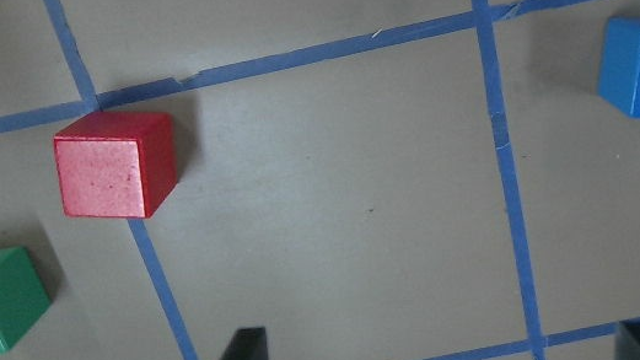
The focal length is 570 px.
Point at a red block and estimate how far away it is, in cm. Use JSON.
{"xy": [113, 156], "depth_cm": 31.1}
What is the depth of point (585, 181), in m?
0.374
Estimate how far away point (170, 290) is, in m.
0.392
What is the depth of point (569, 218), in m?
0.382
